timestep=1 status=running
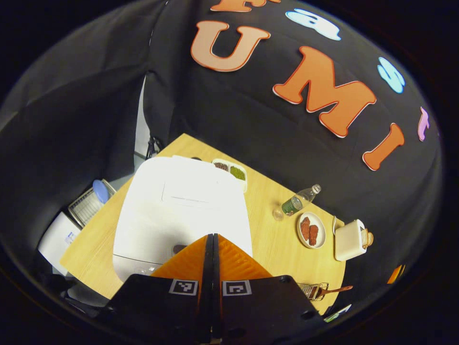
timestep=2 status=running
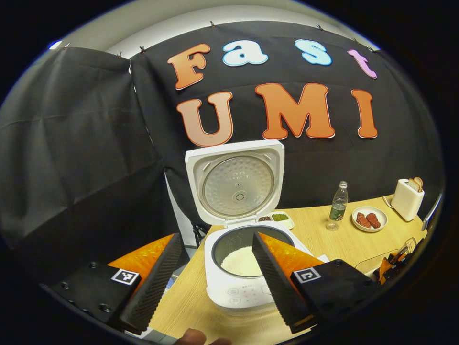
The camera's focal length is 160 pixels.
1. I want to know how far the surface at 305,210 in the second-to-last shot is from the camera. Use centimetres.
66.3 cm.
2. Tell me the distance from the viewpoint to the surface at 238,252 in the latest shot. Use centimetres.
42.0 cm.
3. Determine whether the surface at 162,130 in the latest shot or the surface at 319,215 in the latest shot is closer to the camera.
The surface at 319,215 in the latest shot.
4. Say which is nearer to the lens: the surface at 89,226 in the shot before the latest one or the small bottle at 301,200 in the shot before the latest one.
The surface at 89,226 in the shot before the latest one.
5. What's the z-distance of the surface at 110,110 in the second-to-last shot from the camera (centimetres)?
51.5 cm.
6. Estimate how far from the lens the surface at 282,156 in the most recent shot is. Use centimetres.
35.8 cm.
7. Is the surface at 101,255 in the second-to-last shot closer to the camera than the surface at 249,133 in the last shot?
Yes.
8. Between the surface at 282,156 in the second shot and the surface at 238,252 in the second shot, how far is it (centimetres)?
34.5 cm.
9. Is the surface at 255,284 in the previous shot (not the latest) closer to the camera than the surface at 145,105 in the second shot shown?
Yes.
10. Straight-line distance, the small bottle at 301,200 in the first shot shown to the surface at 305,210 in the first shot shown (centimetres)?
26.1 cm.
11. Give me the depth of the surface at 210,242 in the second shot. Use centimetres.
36.6 cm.
